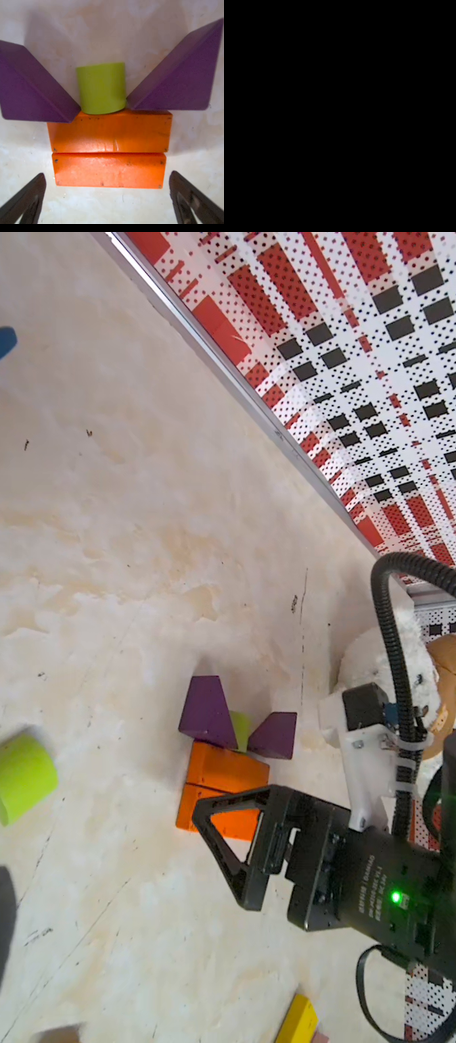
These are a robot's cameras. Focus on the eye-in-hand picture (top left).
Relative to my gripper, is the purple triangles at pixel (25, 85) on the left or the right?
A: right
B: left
B
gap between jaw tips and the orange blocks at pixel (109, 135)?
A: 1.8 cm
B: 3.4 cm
B
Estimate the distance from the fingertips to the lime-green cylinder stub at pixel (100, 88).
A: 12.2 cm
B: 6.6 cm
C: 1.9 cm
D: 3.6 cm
B
